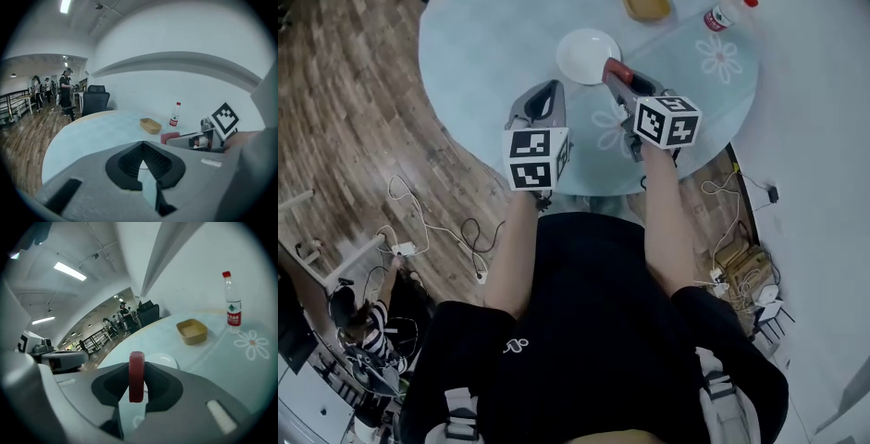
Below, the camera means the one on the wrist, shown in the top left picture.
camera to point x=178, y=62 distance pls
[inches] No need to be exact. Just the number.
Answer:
24
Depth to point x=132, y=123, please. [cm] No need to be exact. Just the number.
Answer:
53
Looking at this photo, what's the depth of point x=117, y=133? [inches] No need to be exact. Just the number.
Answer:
15
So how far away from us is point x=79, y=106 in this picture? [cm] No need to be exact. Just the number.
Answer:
270
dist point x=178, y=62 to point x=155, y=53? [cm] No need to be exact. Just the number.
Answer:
28
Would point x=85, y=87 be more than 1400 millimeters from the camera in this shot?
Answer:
yes
